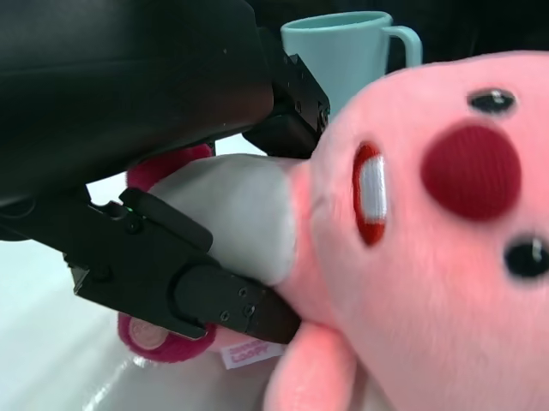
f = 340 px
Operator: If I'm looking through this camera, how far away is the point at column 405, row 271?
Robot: 68mm, roughly.
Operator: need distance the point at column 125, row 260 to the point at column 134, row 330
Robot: That's roughly 20mm.
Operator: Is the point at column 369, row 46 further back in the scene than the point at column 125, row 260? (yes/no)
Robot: yes
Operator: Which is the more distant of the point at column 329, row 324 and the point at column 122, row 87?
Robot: The point at column 329, row 324 is further away.
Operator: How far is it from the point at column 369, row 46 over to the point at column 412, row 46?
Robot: I'd say 28mm.
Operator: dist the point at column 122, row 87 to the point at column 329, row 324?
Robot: About 73mm apart.
